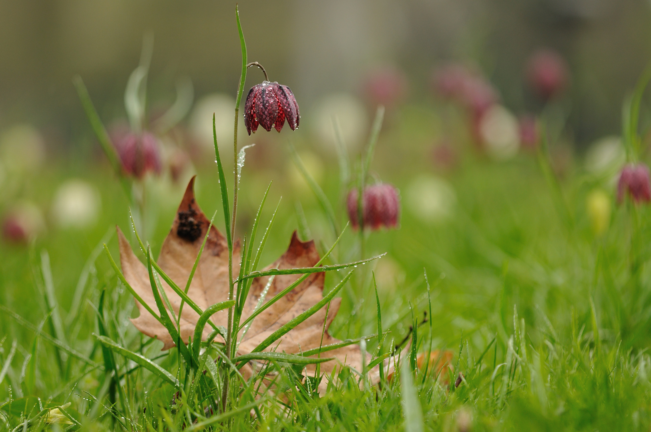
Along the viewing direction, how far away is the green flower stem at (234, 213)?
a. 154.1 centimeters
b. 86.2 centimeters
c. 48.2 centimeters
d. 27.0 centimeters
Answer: c.
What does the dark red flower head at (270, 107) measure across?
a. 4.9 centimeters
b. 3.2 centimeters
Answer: b.
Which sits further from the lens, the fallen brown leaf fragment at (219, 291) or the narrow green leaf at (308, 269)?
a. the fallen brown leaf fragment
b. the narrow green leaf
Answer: a.
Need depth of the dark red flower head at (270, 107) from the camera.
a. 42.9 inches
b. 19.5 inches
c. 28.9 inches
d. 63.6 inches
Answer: b.
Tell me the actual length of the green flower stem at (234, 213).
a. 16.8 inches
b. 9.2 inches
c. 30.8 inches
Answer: b.
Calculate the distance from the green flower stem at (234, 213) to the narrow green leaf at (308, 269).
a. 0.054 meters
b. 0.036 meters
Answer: a.
